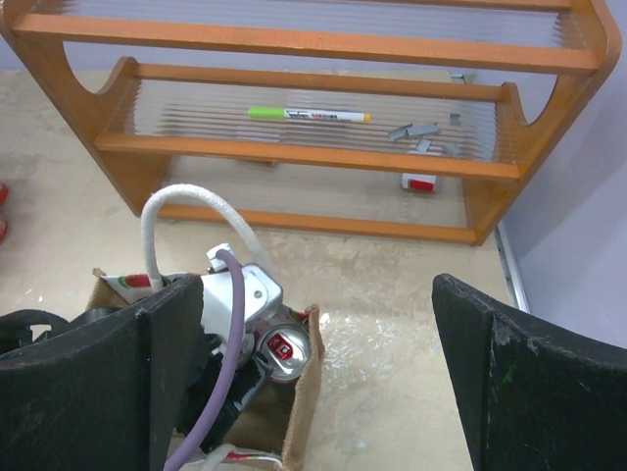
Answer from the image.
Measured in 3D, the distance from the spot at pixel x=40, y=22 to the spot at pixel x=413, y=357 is fifty centimetres.
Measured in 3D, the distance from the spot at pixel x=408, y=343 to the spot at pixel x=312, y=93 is thirty-three centimetres.
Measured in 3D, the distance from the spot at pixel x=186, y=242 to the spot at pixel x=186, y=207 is five centimetres.
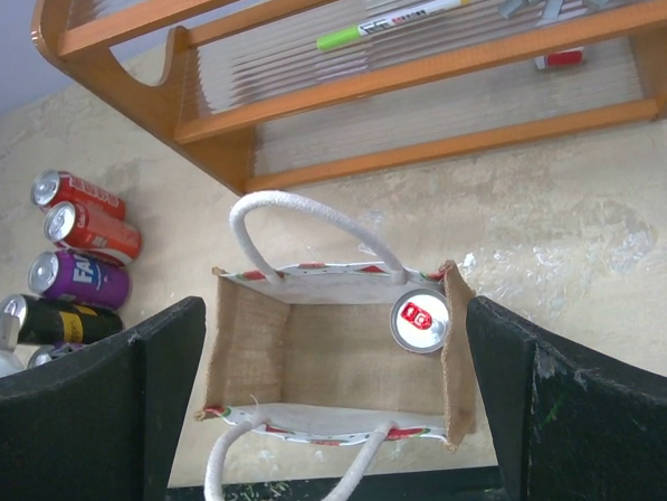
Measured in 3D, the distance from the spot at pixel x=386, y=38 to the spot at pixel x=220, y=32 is nineteen centimetres.
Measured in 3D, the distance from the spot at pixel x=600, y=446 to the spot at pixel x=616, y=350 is forty centimetres.
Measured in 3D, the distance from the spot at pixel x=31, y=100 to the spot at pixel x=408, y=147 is seventy-nine centimetres.
